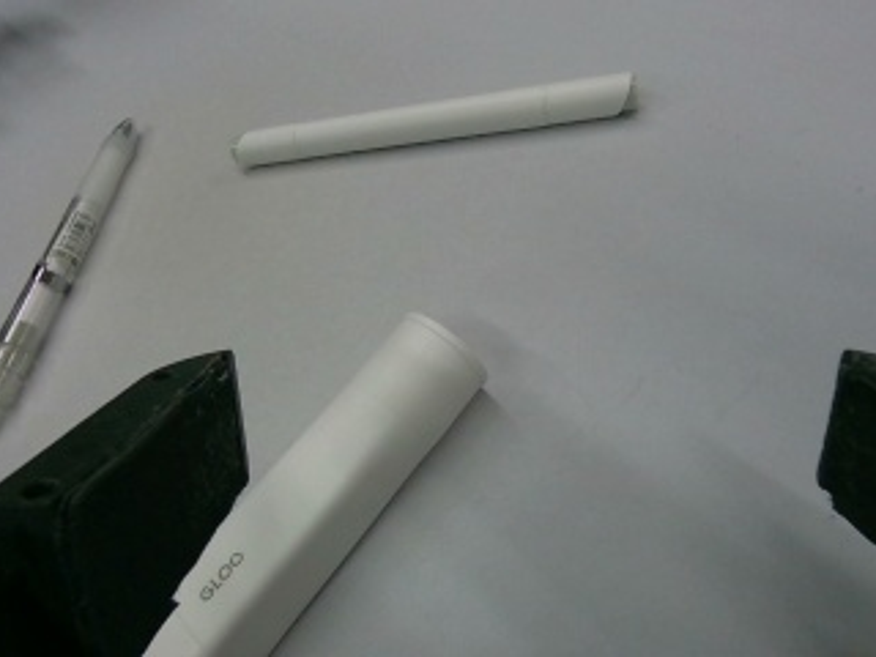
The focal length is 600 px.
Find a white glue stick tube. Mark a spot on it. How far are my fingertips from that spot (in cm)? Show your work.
Where the fingertips would meet: at (522, 362), depth ≈ 11.2 cm
White glue stick tube: at (346, 472), depth ≈ 12.2 cm
Forward = object depth - fingertip depth = 12.2 - 11.2 = 1.0 cm
Right of the fingertips ≈ -3.5 cm
Down from the fingertips ≈ 2.3 cm
Total distance = sqrt(forward^2 + right^2 + down^2) = sqrt(1.0^2 + (-3.5)^2 + 2.3^2) = 4.3 cm
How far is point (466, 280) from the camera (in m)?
0.167
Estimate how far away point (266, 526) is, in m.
0.118
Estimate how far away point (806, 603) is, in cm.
10.5
